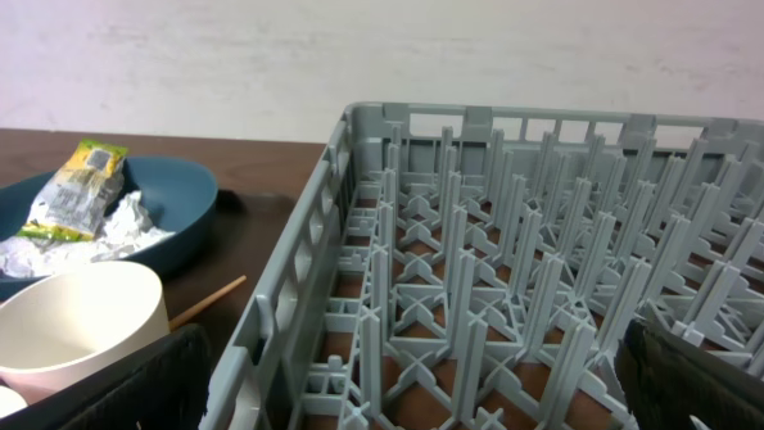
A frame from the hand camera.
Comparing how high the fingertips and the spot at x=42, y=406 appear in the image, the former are higher.
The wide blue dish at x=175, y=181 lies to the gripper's left.
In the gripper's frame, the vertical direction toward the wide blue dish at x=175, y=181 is down.
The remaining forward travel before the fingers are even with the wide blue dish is 32.5 cm.
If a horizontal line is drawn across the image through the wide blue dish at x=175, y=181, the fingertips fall below it.
